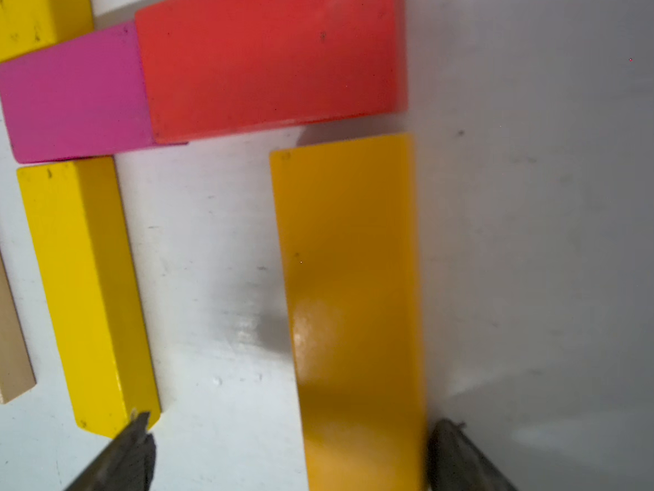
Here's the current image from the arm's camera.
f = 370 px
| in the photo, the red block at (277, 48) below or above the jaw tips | above |
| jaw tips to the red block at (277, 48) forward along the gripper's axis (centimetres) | 2 |
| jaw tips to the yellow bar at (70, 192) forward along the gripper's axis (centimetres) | 4 |
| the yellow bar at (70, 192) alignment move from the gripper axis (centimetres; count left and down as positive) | [7, -5] |
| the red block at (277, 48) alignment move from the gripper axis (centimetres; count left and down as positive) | [1, -8] |
